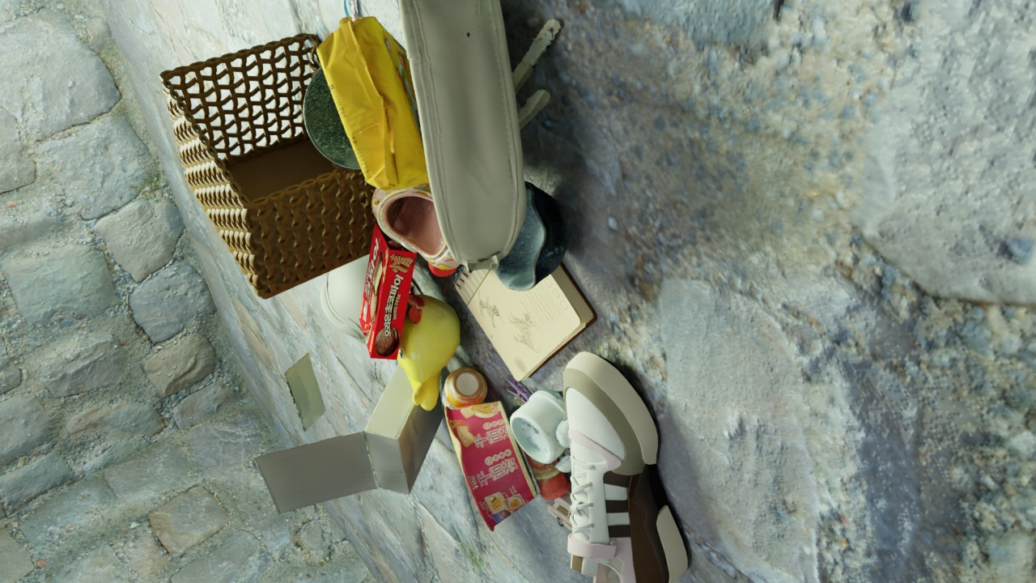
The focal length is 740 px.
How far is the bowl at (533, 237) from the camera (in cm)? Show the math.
Edges: (551, 195), (518, 291)
True span: about 10.0 cm
Span in pixels = sqrt((551 - 518)^2 + (291 - 195)^2) = 102 px
Depth = focal length * true span / span in pixels = 740 * 10.0 / 102 = 72.5 cm
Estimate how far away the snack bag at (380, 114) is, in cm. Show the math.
Edges: (347, 17), (404, 189)
True span: about 18.6 cm
Span in pixels = sqrt((404 - 347)^2 + (189 - 17)^2) = 181 px
Depth = focal length * true span / span in pixels = 740 * 18.6 / 181 = 76.0 cm
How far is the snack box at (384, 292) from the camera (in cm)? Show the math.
Edges: (395, 245), (375, 358)
True span: about 15.8 cm
Span in pixels = sqrt((395 - 375)^2 + (358 - 245)^2) = 115 px
Depth = focal length * true span / span in pixels = 740 * 15.8 / 115 = 101.7 cm
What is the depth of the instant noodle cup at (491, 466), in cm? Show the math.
Edges: (446, 408), (494, 528)
True span: about 17.6 cm
Span in pixels = sqrt((494 - 446)^2 + (528 - 408)^2) = 129 px
Depth = focal length * true span / span in pixels = 740 * 17.6 / 129 = 101.0 cm
